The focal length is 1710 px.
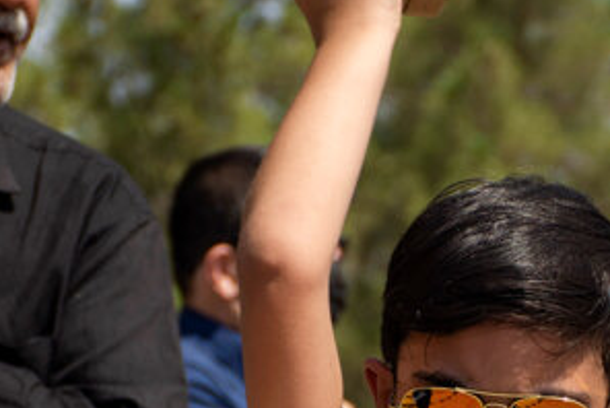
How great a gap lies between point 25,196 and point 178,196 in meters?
1.62

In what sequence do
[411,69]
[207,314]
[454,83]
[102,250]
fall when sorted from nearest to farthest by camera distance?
1. [102,250]
2. [207,314]
3. [454,83]
4. [411,69]

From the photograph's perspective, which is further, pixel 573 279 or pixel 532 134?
pixel 532 134

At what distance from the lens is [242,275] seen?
206 centimetres

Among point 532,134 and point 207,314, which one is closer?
point 207,314

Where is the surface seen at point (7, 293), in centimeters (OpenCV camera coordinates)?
(-49, 15, 286)

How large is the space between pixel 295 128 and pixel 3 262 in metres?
0.93

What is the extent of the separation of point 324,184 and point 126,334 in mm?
852

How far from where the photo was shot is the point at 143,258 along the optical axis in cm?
296

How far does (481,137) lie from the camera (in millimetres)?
18736

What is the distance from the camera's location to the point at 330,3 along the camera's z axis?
86.7 inches

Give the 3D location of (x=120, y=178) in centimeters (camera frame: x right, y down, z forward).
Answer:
(-32, -4, 305)

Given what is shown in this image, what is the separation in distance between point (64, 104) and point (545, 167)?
354 inches

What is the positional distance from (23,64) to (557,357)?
854cm

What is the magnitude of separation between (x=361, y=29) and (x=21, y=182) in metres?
1.00

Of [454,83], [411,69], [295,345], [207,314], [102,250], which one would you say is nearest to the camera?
[295,345]

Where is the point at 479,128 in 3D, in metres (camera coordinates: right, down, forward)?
(2.05, -0.89, 20.09)

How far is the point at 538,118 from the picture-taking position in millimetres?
20663

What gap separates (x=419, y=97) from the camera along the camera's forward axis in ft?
75.4

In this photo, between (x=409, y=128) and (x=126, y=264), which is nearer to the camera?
(x=126, y=264)

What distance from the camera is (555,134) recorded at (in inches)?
840

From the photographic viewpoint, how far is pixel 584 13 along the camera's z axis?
81.2ft

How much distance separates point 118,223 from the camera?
117 inches
